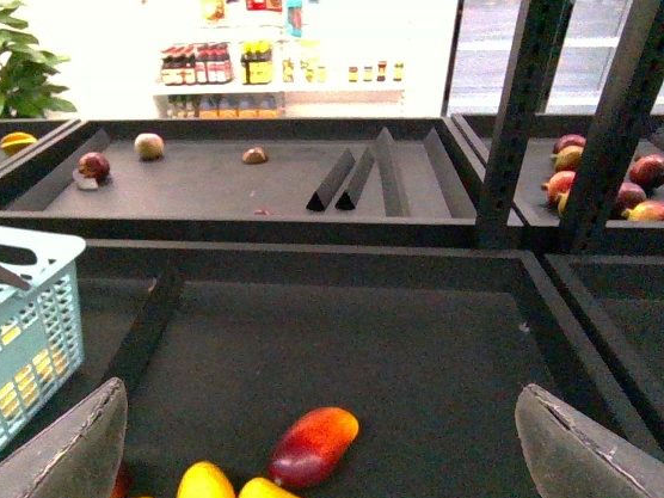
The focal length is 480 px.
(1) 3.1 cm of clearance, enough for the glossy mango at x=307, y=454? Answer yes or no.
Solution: No.
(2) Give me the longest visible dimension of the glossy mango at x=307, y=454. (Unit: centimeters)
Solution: Approx. 10.9 cm.
